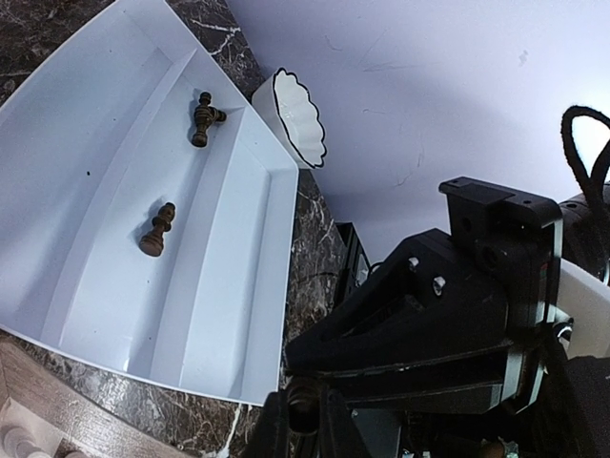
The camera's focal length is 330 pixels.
<question>Okay, pixel [37, 121] versus pixel [327, 104]: which one's closer to the camera? Tell me briefly.</question>
<answer>Between pixel [327, 104] and pixel [37, 121], the nearer to the camera turns out to be pixel [37, 121].</answer>
<question>Which has the larger depth value, pixel [97, 414] or pixel [225, 419]? Tell me briefly.</question>
<answer>In this photo, of pixel [97, 414] and pixel [225, 419], the more distant one is pixel [225, 419].</answer>
<question>Does pixel [253, 239] lie beyond 30 inches of the camera?</question>
<answer>no</answer>
<question>Compare the depth of pixel [60, 177] and pixel [485, 103]; which is closer to the camera? Tell me briefly.</question>
<answer>Of pixel [60, 177] and pixel [485, 103], nearest the camera position is pixel [60, 177].</answer>
<question>If you stretched a string from pixel [225, 419] straight to pixel [60, 177], how long would it be (inches)? Tell me briefly.</question>
<answer>Pixel [60, 177] lies at a distance from pixel [225, 419] of about 8.7 inches.</answer>
